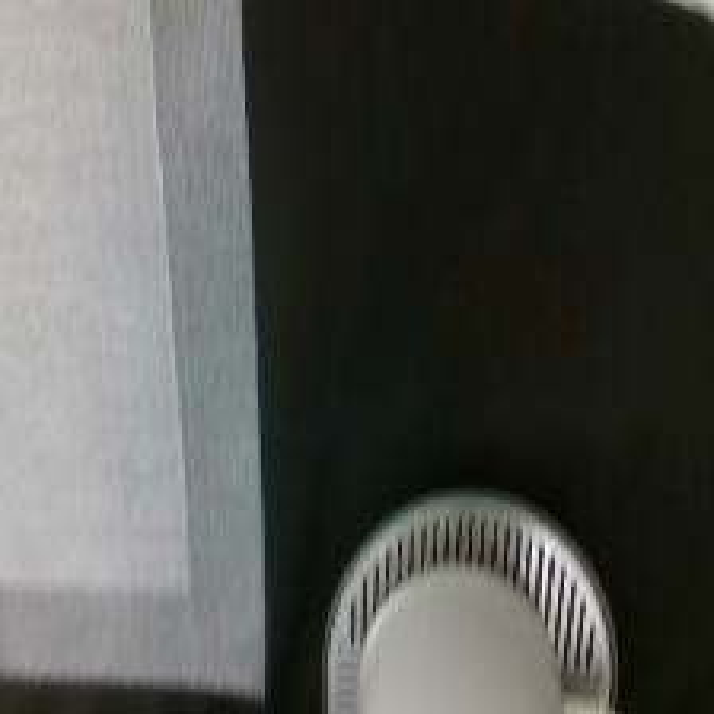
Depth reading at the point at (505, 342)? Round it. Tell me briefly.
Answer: It's roughly 38cm from the lens.
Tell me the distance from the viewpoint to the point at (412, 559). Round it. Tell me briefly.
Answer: 38cm, roughly.
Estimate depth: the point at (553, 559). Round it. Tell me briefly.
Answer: It's 38cm away.
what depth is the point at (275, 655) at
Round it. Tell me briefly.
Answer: 43cm or so.
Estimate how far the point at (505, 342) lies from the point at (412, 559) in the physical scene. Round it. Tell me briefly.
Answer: My estimate is 8cm.
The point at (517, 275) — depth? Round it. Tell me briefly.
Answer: The depth is 37cm.
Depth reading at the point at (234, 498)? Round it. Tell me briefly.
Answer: 41cm or so.
